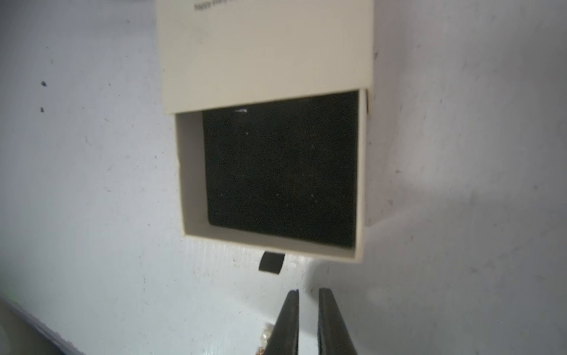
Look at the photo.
**Question:** Give me the depth of the spot at <335, 121>. Measure in centimetres. Roughly is fine. Don't use digits.
**Answer:** Eight centimetres

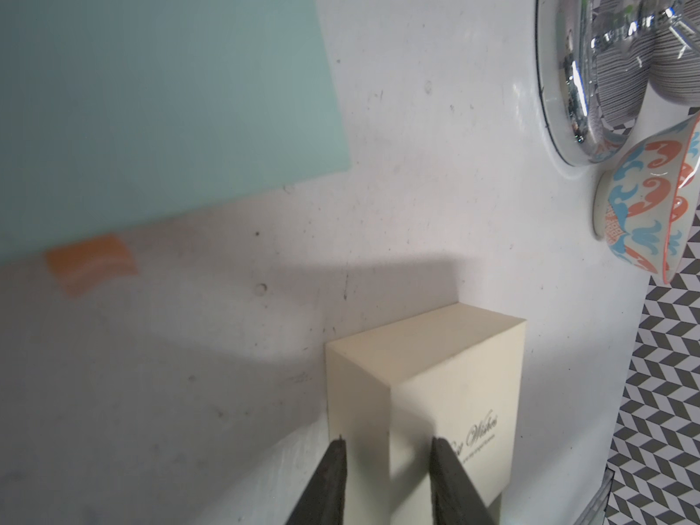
**Question:** Give me the depth of the spot at <440, 327>. Measure in centimetres. Roughly is fine. Don't use digits.
**Answer:** Eleven centimetres

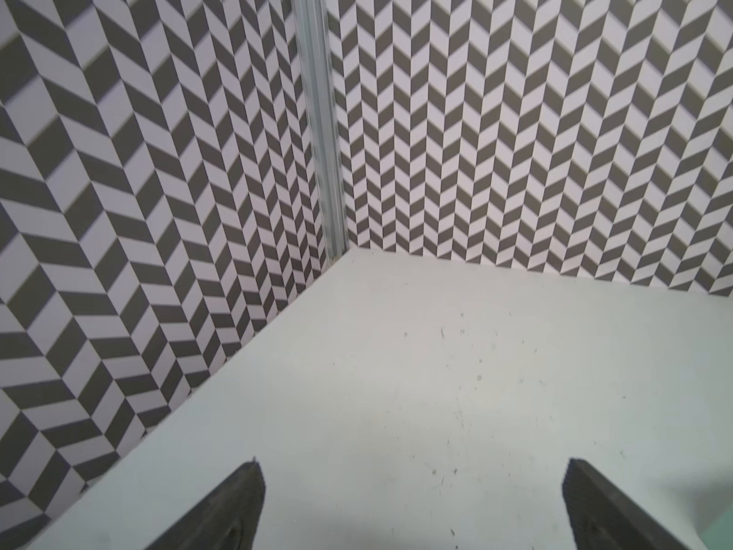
**Question:** Give me the depth of the spot at <197, 449>. Measure in centimetres. Roughly is fine. Don't use digits.
**Answer:** Twenty-five centimetres

